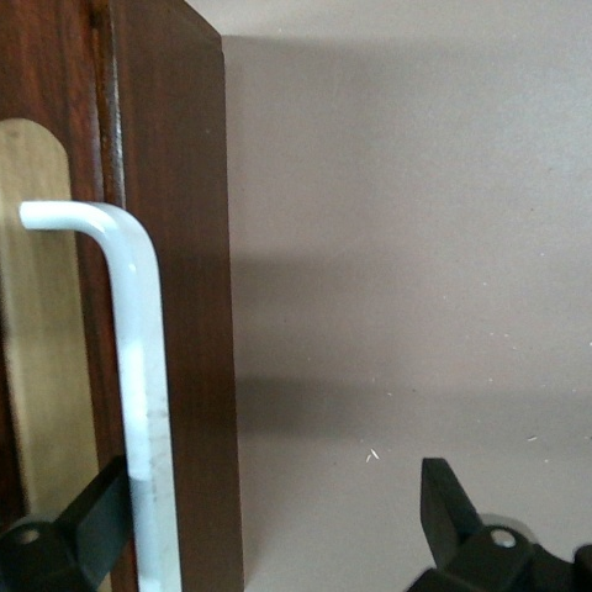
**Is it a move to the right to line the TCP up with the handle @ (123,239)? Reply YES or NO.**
NO

